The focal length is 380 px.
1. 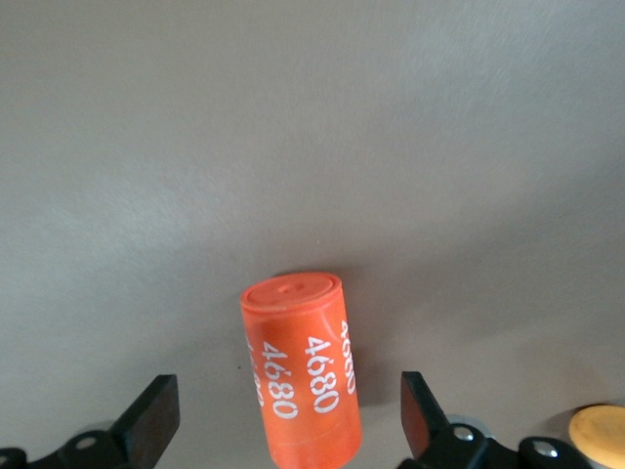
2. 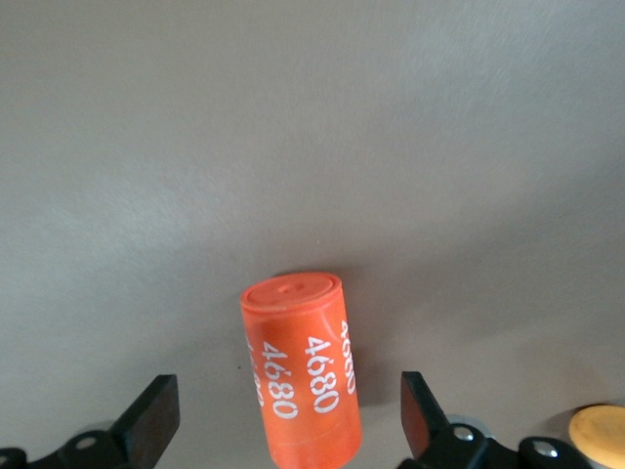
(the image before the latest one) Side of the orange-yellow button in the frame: right.
